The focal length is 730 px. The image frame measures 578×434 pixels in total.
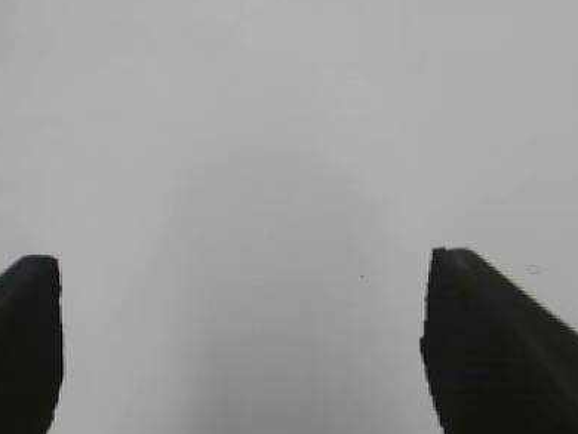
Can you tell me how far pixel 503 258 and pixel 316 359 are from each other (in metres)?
0.117

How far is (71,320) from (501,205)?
239 millimetres

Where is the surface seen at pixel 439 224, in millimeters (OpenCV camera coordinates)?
(82, 4, 405)

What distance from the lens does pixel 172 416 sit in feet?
1.118

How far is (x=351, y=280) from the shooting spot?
0.383 meters

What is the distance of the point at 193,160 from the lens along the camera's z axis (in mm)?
414

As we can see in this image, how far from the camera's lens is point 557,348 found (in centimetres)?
9.0

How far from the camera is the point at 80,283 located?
0.370 meters

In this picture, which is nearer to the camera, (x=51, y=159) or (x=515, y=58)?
(x=51, y=159)

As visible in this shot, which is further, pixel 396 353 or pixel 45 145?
pixel 45 145

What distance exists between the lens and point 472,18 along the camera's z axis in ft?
1.613

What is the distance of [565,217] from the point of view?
414 mm

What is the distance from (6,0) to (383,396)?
345 mm

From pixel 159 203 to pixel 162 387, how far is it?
101mm

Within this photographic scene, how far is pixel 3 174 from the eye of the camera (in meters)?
0.400

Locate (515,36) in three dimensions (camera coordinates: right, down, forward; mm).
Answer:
(150, -121, 485)

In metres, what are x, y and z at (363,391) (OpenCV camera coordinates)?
(0.035, 0.082, 0.354)

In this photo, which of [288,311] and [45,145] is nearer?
[288,311]

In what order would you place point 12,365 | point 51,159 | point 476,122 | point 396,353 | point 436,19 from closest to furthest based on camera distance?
point 12,365 → point 396,353 → point 51,159 → point 476,122 → point 436,19

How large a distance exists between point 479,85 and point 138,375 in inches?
10.69

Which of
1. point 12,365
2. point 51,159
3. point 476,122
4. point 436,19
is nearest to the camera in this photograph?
point 12,365

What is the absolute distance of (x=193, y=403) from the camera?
1.131 ft

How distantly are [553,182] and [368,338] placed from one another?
14.9cm
